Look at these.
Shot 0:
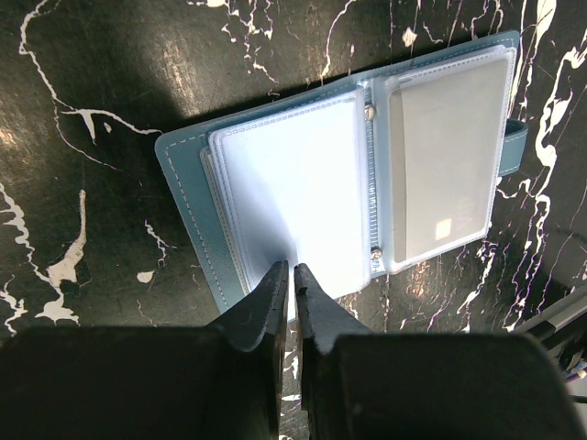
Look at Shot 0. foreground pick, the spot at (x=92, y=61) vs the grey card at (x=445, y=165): the spot at (x=92, y=61)
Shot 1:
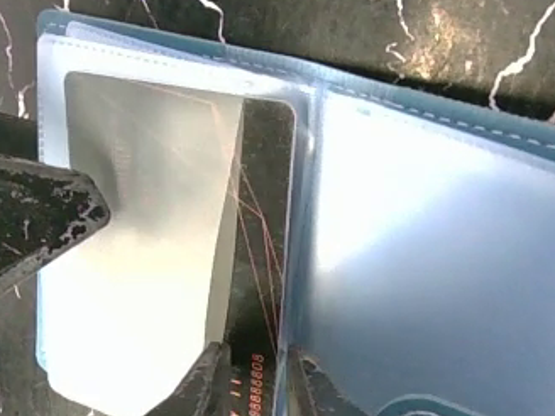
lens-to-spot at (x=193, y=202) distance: 14.2 centimeters
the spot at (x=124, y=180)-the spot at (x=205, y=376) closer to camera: the spot at (x=205, y=376)
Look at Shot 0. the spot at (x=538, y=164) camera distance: 21.8 centimeters
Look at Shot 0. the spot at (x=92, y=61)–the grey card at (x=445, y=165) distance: 13.6 centimeters
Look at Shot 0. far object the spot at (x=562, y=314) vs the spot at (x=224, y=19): the spot at (x=562, y=314)
